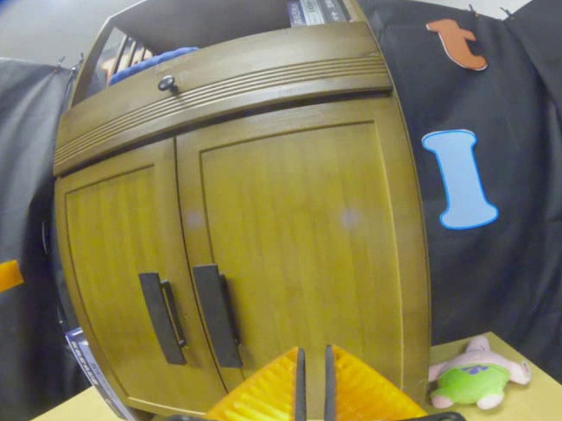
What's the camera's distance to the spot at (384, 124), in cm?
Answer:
27.8 cm
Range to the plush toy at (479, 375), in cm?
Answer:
31.5 cm
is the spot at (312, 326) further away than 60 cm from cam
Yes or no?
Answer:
no
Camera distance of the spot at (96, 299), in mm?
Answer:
365 mm
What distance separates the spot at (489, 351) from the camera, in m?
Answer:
0.375 m
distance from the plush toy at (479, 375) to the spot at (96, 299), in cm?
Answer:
68.5 cm
